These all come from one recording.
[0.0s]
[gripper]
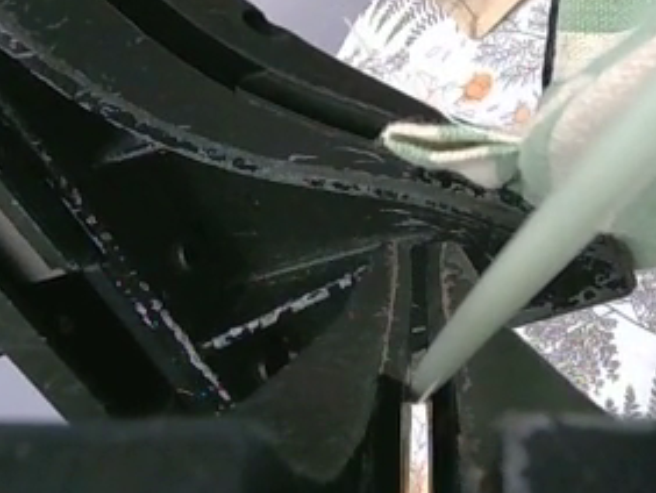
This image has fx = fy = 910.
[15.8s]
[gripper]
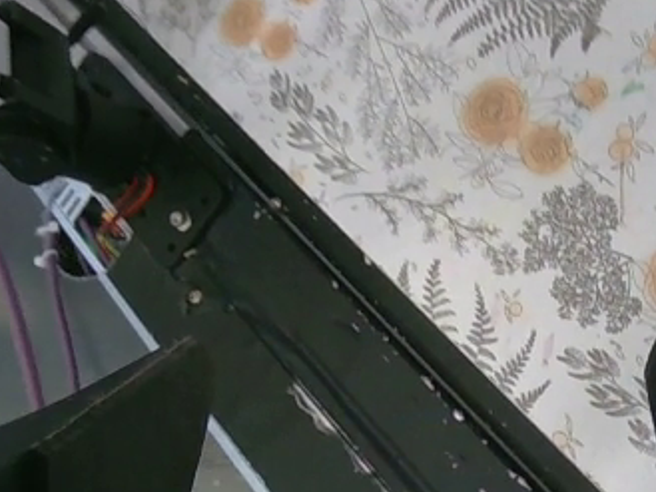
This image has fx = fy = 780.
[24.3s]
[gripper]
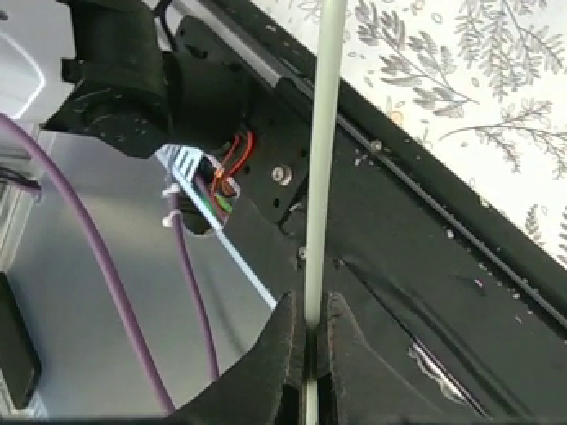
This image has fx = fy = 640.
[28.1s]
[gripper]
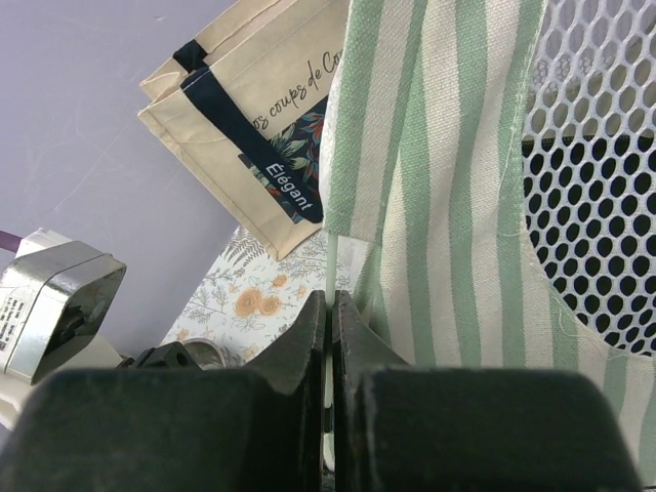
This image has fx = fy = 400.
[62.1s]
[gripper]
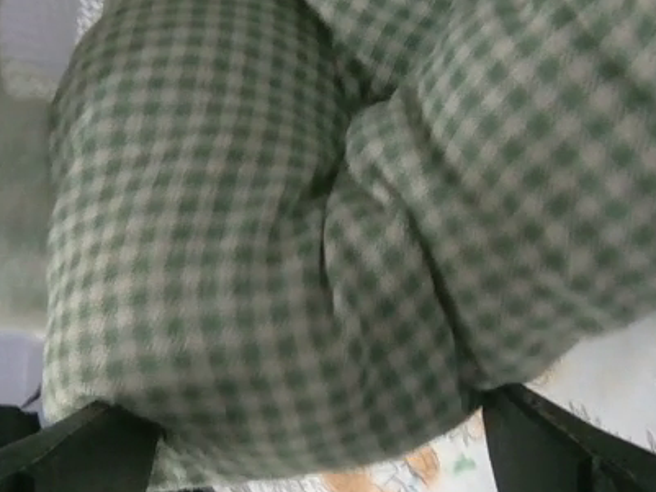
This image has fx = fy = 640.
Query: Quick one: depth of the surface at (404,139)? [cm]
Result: 13.0
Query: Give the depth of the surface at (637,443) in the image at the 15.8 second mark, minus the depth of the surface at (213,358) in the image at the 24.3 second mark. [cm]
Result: -10.7
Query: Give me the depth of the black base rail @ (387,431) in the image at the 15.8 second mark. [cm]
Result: 44.5
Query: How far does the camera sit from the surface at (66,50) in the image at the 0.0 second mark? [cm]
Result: 14.0
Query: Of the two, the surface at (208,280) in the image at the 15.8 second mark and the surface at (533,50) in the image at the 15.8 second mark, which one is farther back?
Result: surface at (208,280) in the image at the 15.8 second mark
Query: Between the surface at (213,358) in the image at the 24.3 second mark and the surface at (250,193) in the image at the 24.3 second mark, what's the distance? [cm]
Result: 12.6
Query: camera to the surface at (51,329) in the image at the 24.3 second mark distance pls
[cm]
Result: 70.0
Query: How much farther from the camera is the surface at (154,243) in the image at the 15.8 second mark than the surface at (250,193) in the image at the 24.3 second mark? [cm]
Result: 10.7
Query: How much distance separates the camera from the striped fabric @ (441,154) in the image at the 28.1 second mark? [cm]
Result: 12.9
